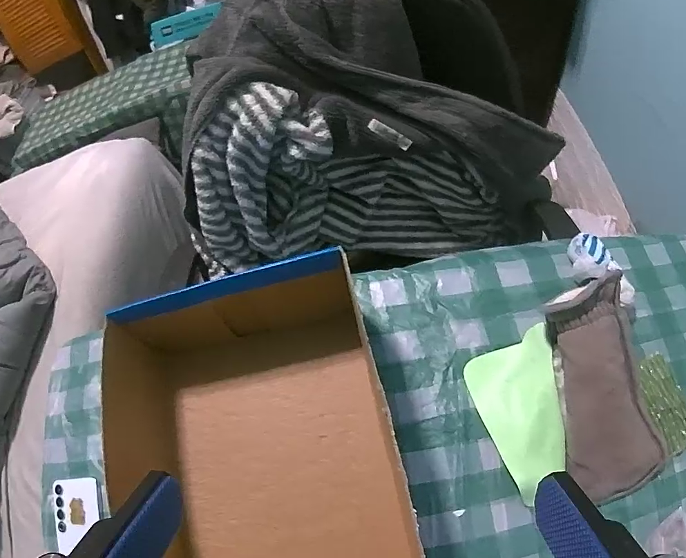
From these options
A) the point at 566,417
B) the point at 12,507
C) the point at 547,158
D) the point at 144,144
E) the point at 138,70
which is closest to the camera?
the point at 566,417

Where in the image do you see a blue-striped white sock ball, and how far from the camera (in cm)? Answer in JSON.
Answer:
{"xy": [589, 251], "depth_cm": 38.4}

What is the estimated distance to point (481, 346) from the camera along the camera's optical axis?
1.300ft

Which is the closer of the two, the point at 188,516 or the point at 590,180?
the point at 188,516

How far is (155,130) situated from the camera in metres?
1.36

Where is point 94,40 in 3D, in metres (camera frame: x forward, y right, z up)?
(1.654, -1.255, 1.285)

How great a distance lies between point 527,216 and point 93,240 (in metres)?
0.92

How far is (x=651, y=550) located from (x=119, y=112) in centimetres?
176.3

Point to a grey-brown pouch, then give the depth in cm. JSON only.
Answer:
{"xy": [606, 404], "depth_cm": 28.8}

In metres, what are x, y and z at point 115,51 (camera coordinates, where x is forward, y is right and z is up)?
(1.682, -1.117, 1.185)

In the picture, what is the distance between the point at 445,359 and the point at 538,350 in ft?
0.30

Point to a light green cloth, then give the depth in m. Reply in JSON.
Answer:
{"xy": [516, 404], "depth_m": 0.343}

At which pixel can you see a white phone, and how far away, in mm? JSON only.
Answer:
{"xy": [75, 506], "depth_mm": 352}

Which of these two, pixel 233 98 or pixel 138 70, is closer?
pixel 233 98

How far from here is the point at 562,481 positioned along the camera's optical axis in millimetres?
89

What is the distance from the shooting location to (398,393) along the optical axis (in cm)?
38.4

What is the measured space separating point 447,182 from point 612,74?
0.58 meters

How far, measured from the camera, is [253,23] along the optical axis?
1.462ft

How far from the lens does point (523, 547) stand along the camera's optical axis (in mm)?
296

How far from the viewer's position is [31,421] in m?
0.68

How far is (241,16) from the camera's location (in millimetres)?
450
